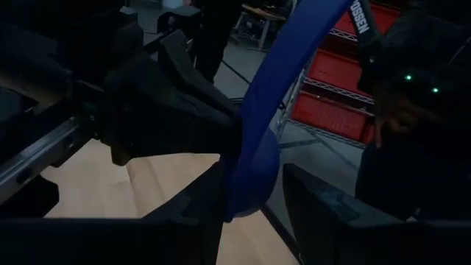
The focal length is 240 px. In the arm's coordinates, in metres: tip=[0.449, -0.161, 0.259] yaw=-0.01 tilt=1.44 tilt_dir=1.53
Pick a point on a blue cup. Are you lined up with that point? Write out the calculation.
Blue cup: at (257, 140)
Where the gripper would land, going straight down: (259, 176)
Error right in the picture: about -0.005 m
Error up in the picture: about 0.004 m
Picture right, in the arm's axes = (cos(yaw), sin(yaw)) = (cos(-0.01), sin(-0.01)) = (1.000, -0.010)
Picture up, in the arm's axes = (-sin(yaw), cos(yaw)) = (0.010, 1.000)
Move = error right * picture right + error up * picture up = -0.005 * (1.000, -0.010) + 0.004 * (0.010, 1.000) = (-0.005, 0.004) m
Target = tip + move = (0.449, -0.161) + (-0.005, 0.004) = (0.444, -0.157) m
Distance to move = sqrt((-0.005)^2 + 0.004^2) = 0.006 m
Lined up (within 0.02 m)? 0.006 < 0.02, so yes
